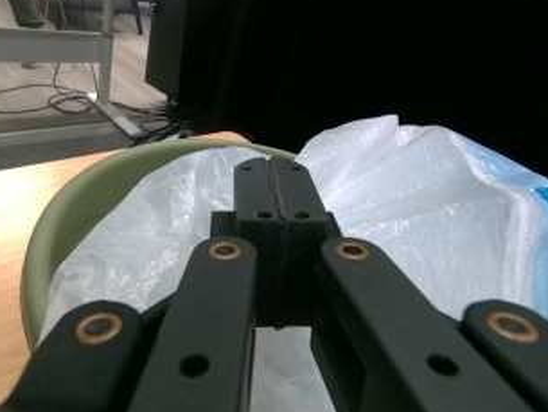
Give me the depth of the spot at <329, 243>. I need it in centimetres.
Approximately 8.2 centimetres.
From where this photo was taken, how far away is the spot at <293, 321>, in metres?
Approximately 0.094 metres.
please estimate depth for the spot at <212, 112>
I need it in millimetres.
Approximately 1755 millimetres.
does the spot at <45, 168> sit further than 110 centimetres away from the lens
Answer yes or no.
No.
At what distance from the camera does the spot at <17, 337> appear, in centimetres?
Approximately 30.7 centimetres.
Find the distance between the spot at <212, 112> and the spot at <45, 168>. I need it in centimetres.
Approximately 131.2 centimetres.
